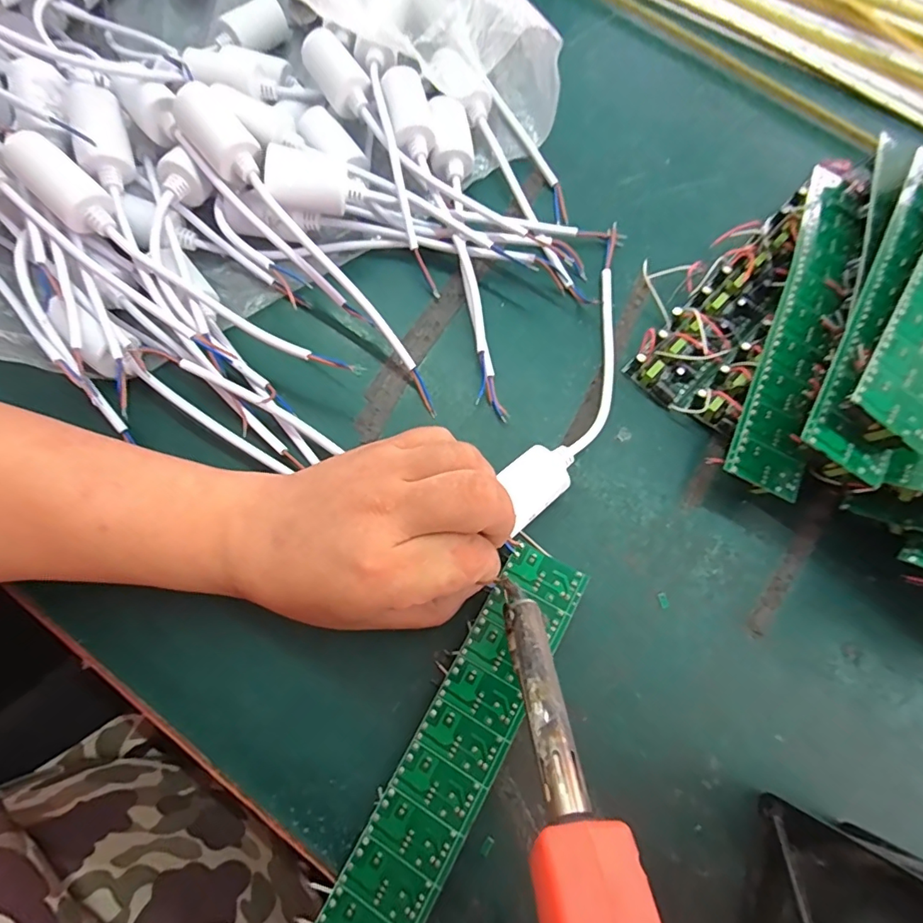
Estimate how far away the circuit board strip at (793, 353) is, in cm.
26.7
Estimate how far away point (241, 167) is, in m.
0.280
